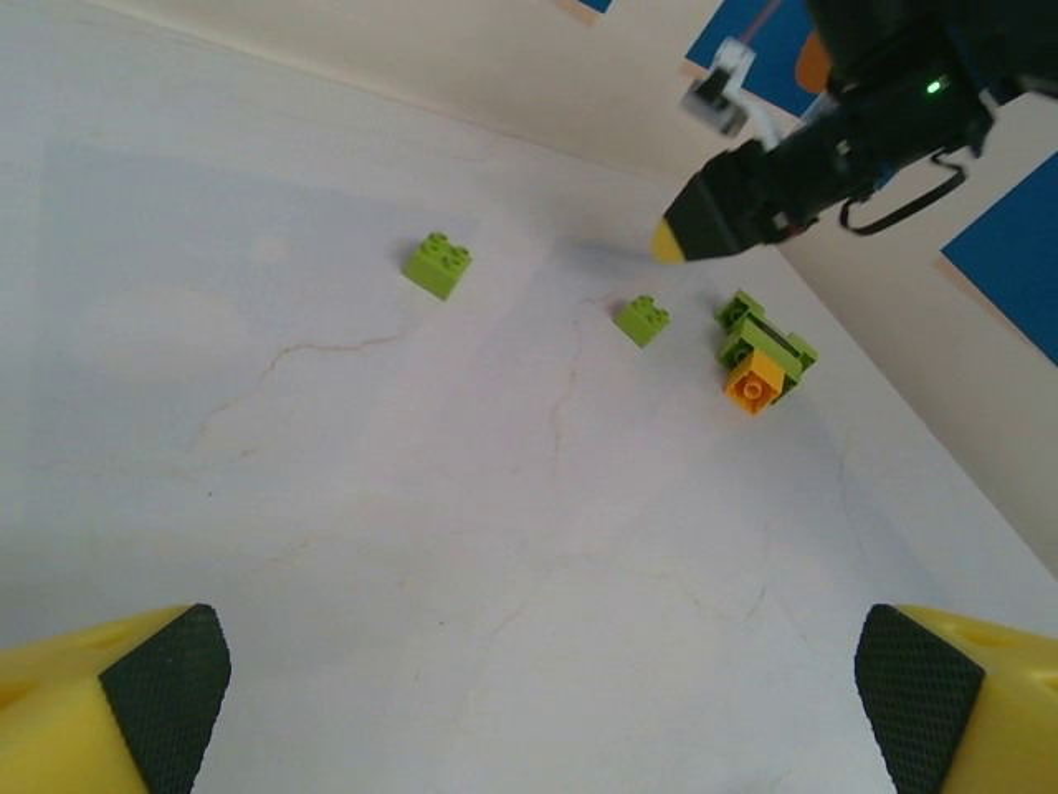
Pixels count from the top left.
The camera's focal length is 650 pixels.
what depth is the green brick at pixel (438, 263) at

39.9 centimetres.

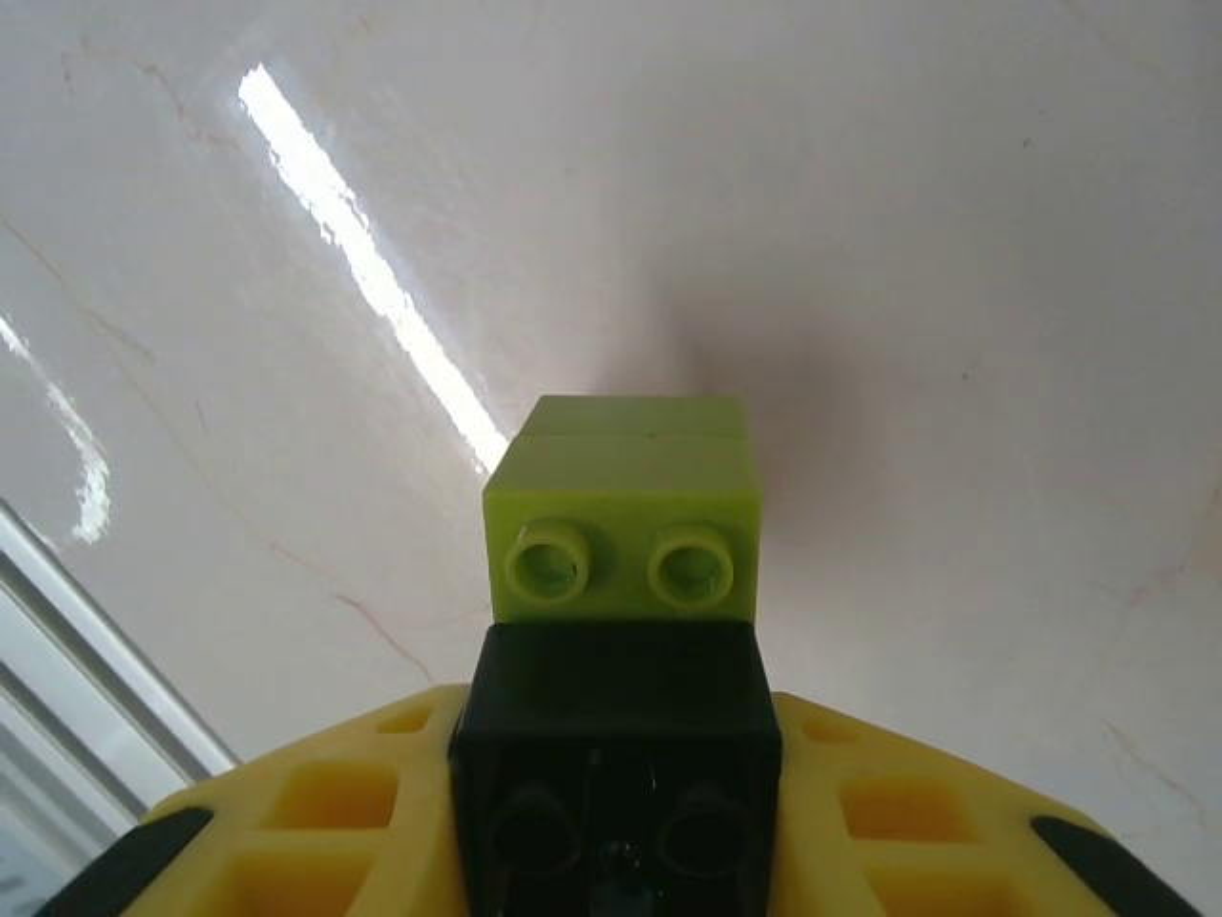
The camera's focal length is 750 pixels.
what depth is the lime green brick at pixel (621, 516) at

8.3 centimetres.

